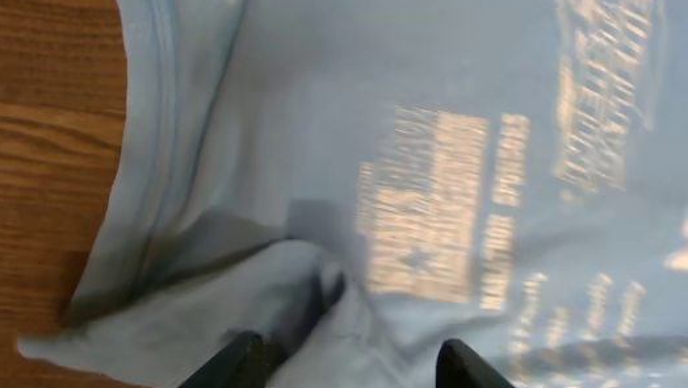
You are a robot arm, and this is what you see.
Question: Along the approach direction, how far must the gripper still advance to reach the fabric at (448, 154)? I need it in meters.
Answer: 0.121

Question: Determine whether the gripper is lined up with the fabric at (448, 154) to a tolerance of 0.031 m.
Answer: Nope.

